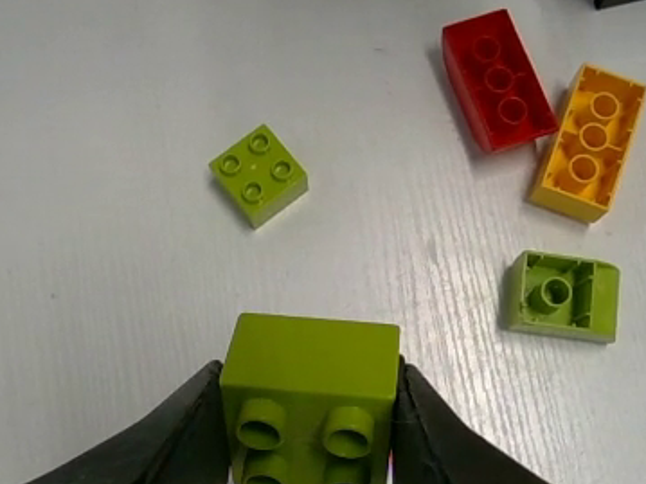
Question: From the small lime square at (x=261, y=175), how far is the red brick at (x=501, y=80) in cm? Digits only.
Answer: 11.8

Question: Tell me the distance from the viewpoint to the orange-yellow brick at (x=589, y=141). Report lengths in cm. Digits only.
Answer: 32.5

Question: Please tell me the depth of the small lime square at (x=261, y=175) as seen from the camera. Report lengths in cm. Digits only.
Answer: 31.4

